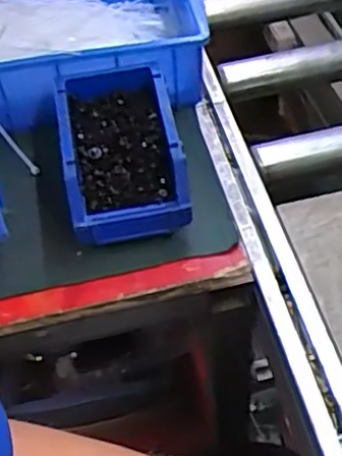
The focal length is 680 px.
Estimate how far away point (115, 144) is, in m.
0.579
